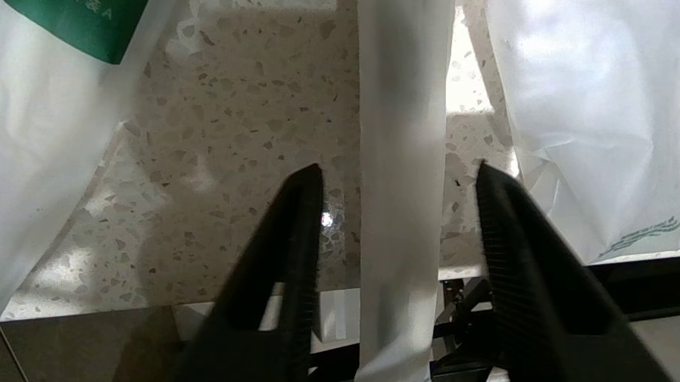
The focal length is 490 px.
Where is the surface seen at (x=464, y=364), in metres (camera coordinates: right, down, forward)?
(0.077, 0.107, 0.296)

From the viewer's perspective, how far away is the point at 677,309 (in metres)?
0.326

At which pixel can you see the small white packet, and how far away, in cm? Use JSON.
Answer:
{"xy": [594, 95], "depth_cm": 11.6}

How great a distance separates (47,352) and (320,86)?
70.3 cm

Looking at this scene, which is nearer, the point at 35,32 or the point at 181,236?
the point at 35,32

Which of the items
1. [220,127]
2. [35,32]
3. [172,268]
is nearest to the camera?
[35,32]

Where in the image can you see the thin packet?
(399,64)

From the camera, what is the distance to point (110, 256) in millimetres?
148

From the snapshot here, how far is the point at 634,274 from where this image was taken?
35.9 cm

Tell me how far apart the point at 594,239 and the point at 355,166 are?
0.068 meters

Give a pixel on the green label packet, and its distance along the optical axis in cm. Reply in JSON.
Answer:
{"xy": [28, 102], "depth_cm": 10.8}

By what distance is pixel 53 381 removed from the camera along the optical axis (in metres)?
0.678

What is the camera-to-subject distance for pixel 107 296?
15.5cm

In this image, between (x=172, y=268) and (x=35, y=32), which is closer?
(x=35, y=32)

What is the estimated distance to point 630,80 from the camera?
0.378ft

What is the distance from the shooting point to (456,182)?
150mm

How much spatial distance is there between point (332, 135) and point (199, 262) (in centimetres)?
5.8

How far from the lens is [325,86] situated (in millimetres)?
130

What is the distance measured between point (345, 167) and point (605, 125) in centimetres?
6.9

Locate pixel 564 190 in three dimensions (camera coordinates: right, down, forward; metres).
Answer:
(0.061, 0.000, 0.131)
